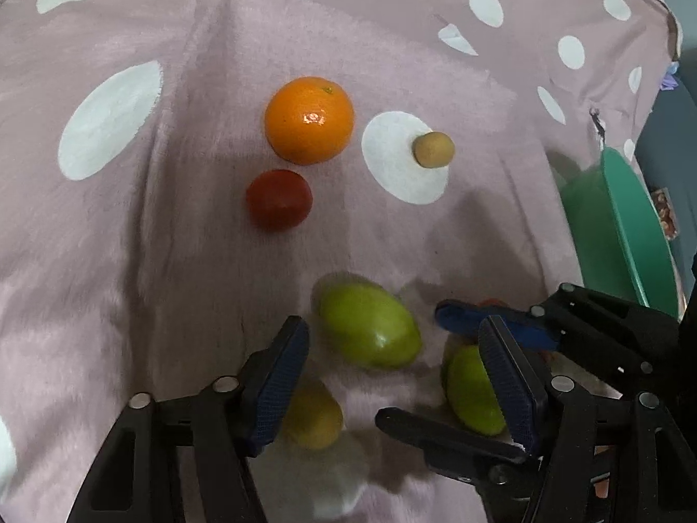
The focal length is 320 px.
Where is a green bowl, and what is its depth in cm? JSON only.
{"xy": [619, 237], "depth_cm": 19.0}
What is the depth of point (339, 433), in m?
0.125
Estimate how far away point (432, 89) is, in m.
0.235
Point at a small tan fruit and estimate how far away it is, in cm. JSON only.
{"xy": [434, 150], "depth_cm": 20.2}
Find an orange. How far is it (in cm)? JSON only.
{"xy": [310, 117], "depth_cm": 13.9}
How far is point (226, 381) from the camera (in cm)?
7.3
